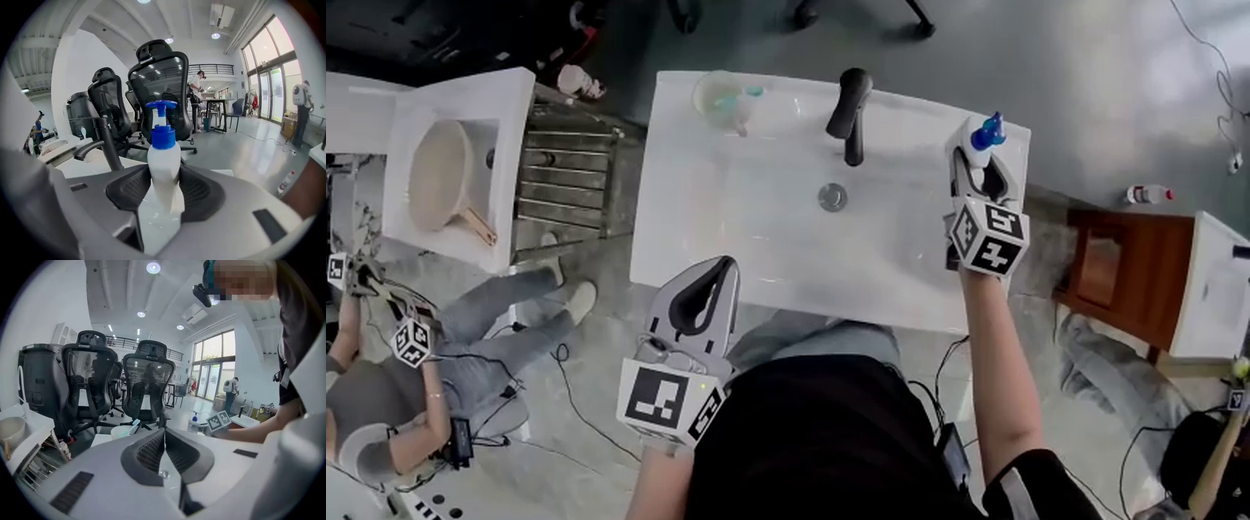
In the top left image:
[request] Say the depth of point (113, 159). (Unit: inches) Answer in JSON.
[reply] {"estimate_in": 7.6}
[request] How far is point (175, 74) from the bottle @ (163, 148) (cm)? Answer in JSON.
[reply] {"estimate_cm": 52.4}
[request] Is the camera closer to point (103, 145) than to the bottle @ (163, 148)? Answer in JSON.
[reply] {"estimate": false}
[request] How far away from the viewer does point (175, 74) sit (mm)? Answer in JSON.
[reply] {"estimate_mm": 444}
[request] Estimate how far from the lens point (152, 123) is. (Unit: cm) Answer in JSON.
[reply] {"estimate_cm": 59.9}
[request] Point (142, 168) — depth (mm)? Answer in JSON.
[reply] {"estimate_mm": 92}
